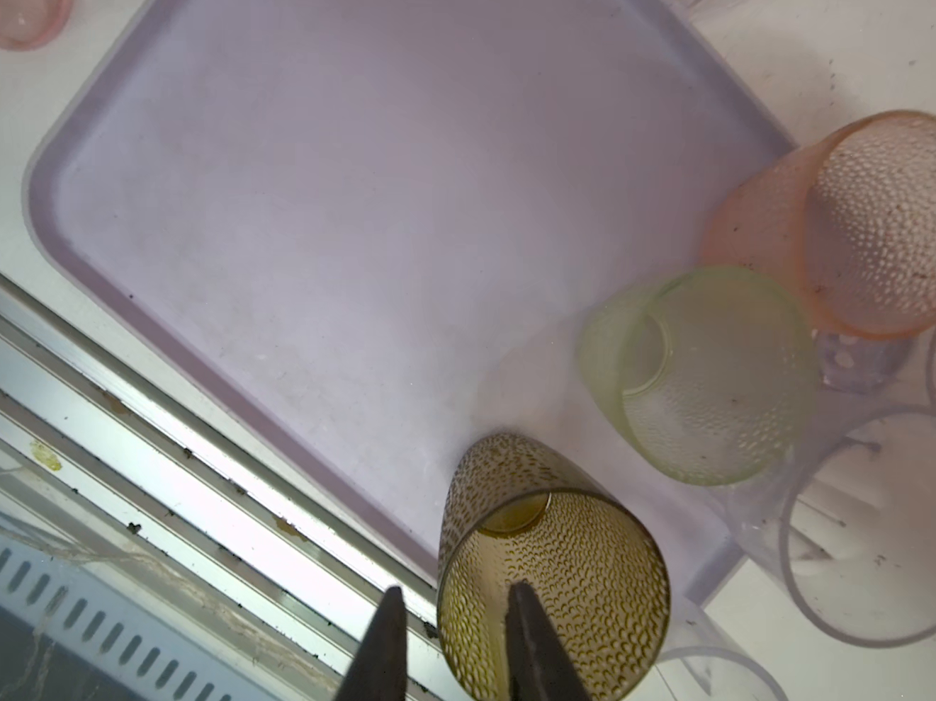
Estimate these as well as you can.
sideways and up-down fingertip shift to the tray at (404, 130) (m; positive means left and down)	(+0.03, -0.07)
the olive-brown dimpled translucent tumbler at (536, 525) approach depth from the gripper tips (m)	0.11
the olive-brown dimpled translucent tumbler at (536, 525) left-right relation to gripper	right
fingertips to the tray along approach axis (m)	0.18
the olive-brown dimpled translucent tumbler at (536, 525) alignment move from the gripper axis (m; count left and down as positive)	(-0.04, +0.10)
